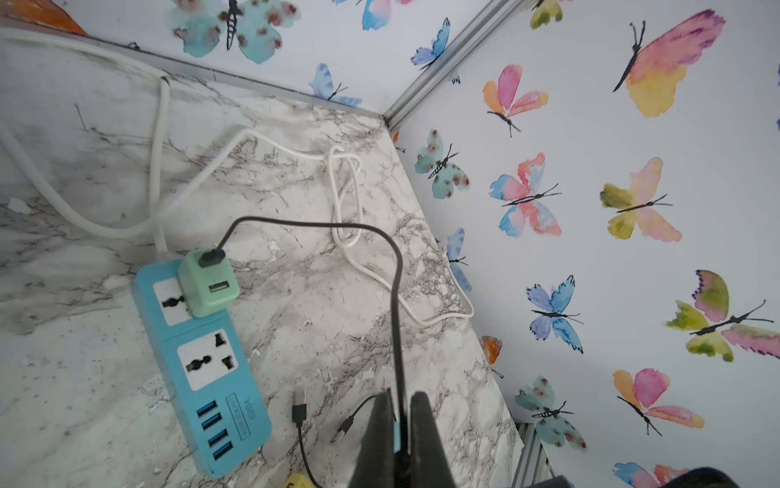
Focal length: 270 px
to get centred horizontally in the frame, the blue power strip needs to go right.
to get centred horizontally in the frame, the green adapter needs to go right.
